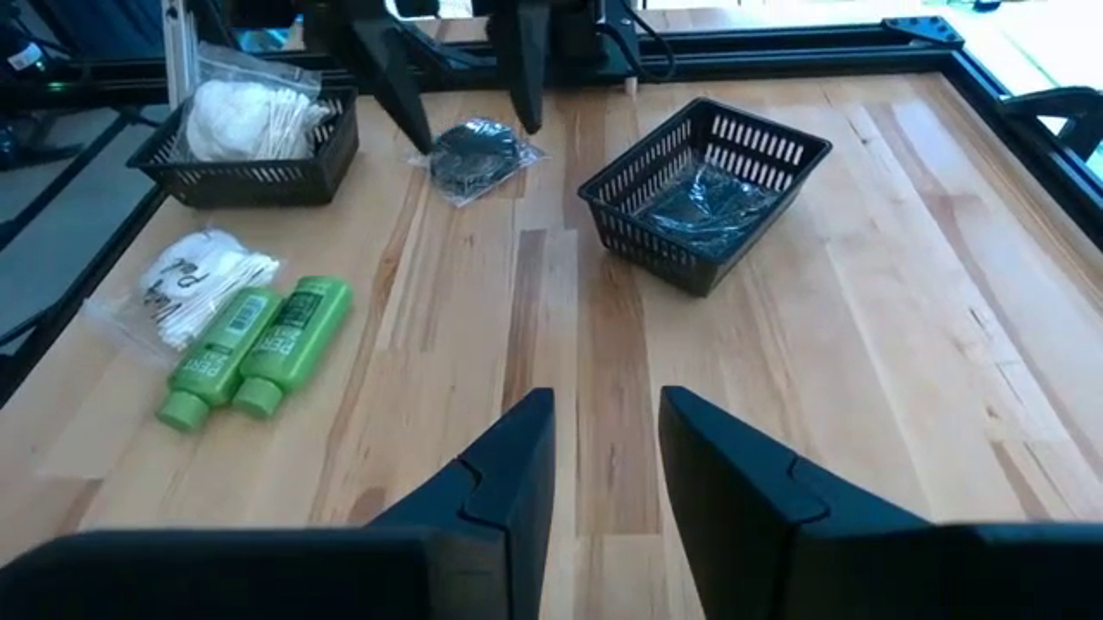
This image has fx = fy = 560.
- To grasp the green bottle at pixel x=281, y=360, what opening width is needed? Reply in plain English.
- 3.8 cm
- What is the true length of the green bottle at pixel x=281, y=360, not its size in pixels? Reply in plain English.
- It's about 9.9 cm long.
- closest to cam between the green bottle at pixel x=281, y=360 and the black basket at pixel x=764, y=152? Reply in plain English.
- The green bottle is closer to the camera.
- What is the direct line distance between the green bottle at pixel x=281, y=360 and the black basket at pixel x=764, y=152? Reply in plain English.
- Estimated: 36.6 cm.
